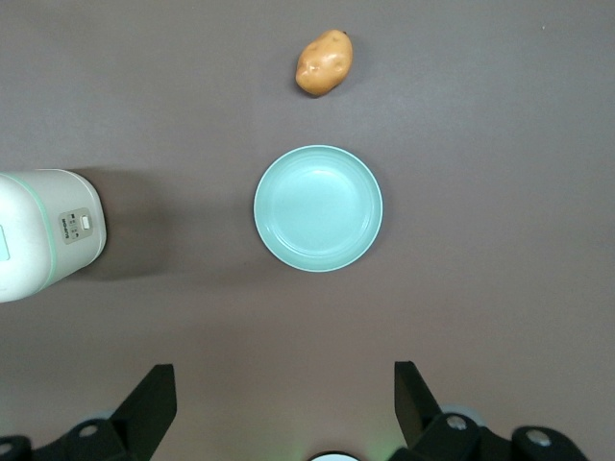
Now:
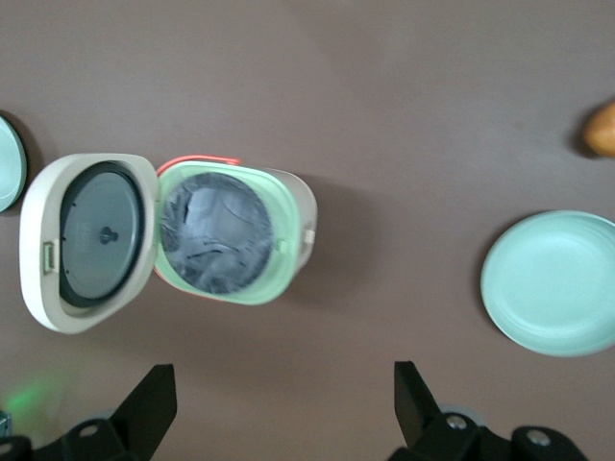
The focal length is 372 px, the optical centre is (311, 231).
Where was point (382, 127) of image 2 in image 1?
[136, 108]
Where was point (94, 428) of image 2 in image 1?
on the gripper
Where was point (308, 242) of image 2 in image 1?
[84, 228]
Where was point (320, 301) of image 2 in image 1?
[135, 280]
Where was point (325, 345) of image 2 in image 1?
[153, 318]
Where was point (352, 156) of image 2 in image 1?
[118, 140]
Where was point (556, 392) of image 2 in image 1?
[350, 301]
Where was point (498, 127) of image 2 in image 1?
[232, 86]
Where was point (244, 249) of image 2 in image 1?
out of view
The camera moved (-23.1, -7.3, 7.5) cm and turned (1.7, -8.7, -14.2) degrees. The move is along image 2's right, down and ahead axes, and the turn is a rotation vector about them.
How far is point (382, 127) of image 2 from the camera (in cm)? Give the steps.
Match in image 1: (136, 108)
Lens distortion: small
Without the rotation = (136, 108) rotated by (-1.7, 8.7, 14.2) degrees = (233, 96)
Shift in x = 233 - 382 = -149 px
Pixels from centre = 233 - 311 = -78 px
Depth = (focal length × move right - pixels from centre × move ahead) / shift = (372 × (-23.1) - (-78) × 7.5) / (-149) = (-8593.2 - (-585)) / (-149) = -8008.2 / (-149) = 53.7 cm
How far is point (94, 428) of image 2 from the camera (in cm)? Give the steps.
Match in image 1: it moves with the camera, so can't triangulate
Estimated depth ≈ 9.5 cm
